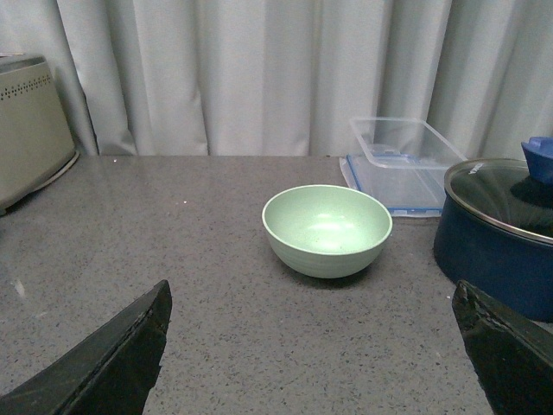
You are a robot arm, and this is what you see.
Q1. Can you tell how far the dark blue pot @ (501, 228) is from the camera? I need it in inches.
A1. 11.5 inches

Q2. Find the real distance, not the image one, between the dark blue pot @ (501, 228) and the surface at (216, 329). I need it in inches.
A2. 10.5 inches

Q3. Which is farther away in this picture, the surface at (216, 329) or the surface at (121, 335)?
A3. the surface at (216, 329)

